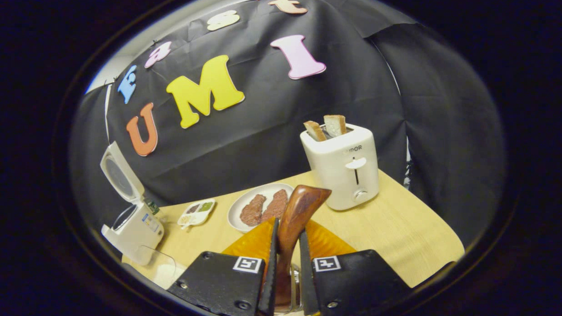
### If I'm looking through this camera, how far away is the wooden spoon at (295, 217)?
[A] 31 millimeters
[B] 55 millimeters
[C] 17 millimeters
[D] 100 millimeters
D

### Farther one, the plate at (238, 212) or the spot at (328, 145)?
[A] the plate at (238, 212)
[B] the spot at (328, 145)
A

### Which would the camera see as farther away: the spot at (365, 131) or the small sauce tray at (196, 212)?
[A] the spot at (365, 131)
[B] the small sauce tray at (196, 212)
B

